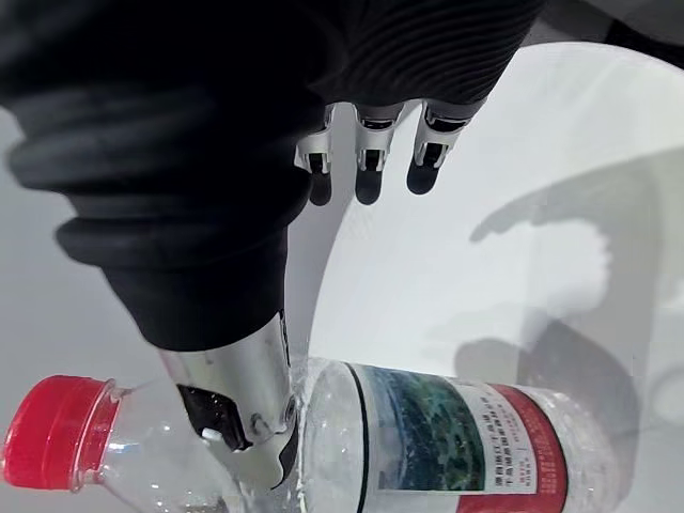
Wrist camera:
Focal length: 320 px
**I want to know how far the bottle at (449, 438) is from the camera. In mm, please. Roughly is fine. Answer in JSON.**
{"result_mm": 114}

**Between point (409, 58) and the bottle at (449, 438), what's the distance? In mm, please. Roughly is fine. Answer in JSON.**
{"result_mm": 116}

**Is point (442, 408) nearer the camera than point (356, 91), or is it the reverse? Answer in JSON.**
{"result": "point (356, 91)"}

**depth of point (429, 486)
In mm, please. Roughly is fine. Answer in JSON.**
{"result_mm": 107}

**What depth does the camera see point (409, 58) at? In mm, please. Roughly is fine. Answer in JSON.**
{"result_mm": 61}

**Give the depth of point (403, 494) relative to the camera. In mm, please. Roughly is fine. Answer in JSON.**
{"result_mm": 103}

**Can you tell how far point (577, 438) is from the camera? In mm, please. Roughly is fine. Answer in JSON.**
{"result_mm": 137}

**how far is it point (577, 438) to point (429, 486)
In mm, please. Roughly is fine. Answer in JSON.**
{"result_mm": 79}

